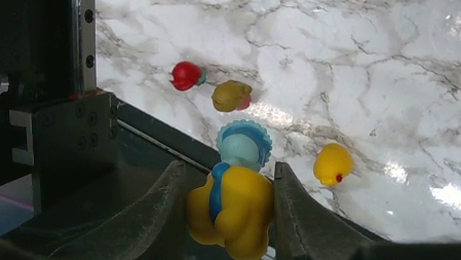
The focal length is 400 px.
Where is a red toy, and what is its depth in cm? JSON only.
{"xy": [189, 75], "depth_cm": 48.3}
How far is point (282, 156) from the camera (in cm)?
50.3
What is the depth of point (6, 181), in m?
0.157
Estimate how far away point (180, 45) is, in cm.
53.1
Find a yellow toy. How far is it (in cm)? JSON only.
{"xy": [335, 162], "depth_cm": 43.5}
